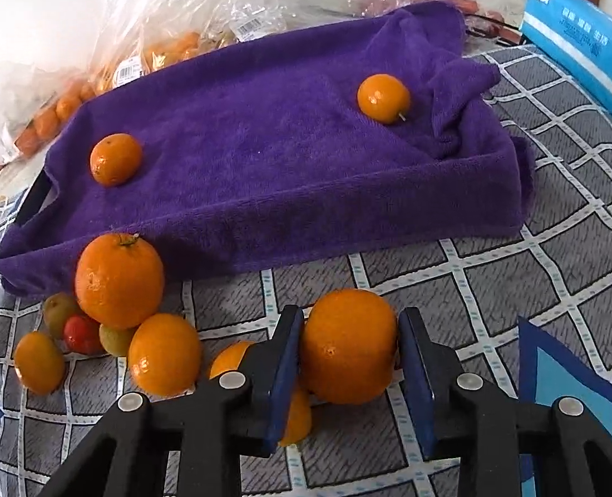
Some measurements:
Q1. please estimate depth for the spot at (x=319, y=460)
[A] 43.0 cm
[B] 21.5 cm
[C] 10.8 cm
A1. C

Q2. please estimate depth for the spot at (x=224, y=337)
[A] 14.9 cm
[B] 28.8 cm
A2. A

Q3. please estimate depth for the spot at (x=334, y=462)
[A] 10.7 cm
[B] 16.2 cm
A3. A

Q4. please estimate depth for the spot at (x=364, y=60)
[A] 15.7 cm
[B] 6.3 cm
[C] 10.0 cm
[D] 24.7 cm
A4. D

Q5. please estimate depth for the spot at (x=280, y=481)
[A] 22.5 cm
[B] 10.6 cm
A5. B

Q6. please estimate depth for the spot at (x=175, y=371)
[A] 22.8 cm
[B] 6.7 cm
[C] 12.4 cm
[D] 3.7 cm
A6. C

